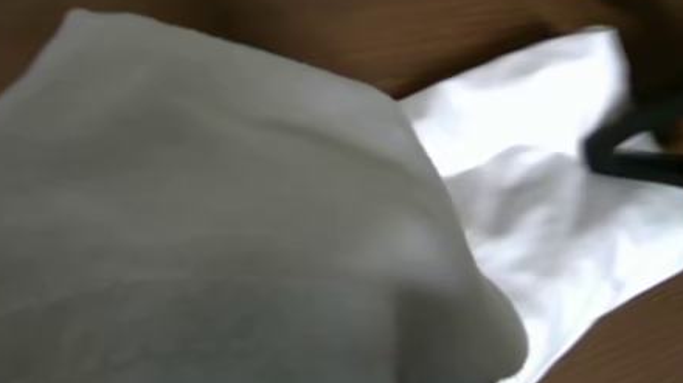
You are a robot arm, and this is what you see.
Looking at this photo, what's the depth of pixel column 440, row 56 in centimetres? Roughly is fine. Say it as you would aloud.

Twenty-eight centimetres

Distance, pixel column 34, row 11 to pixel column 440, row 56 in centimetres? Roughly is fine. Say it as you would aloud.

Twenty centimetres

distance from pixel column 433, row 37 to pixel column 364, row 31 in centimetres? Roughly is fine. Say it as you would aloud.

Four centimetres

Who's farther from the camera here, pixel column 618, row 44 or pixel column 34, row 11?

Pixel column 618, row 44

What is the depth value of pixel column 364, row 31 in centimetres? Roughly is fine. Say it as you would aloud.

Twenty-eight centimetres

